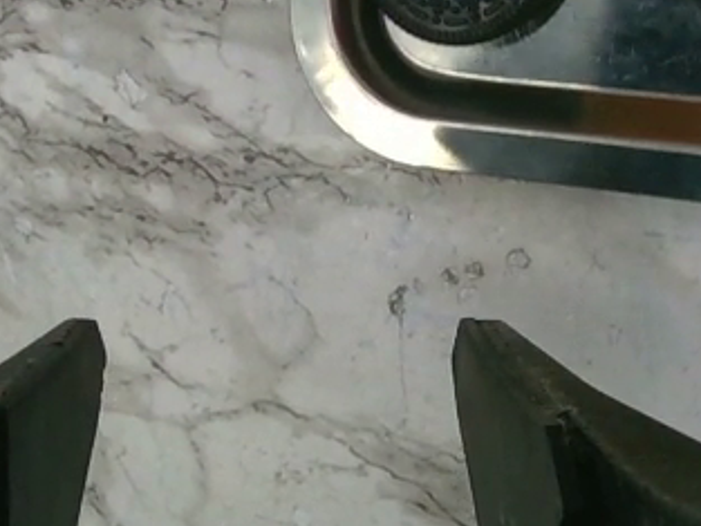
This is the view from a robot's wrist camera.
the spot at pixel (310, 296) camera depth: 9.8 inches
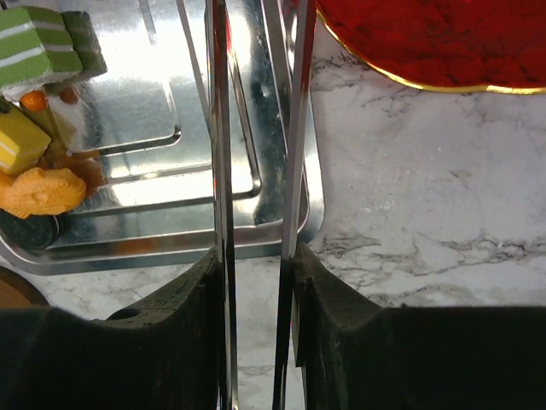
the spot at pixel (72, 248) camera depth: 10.3 inches
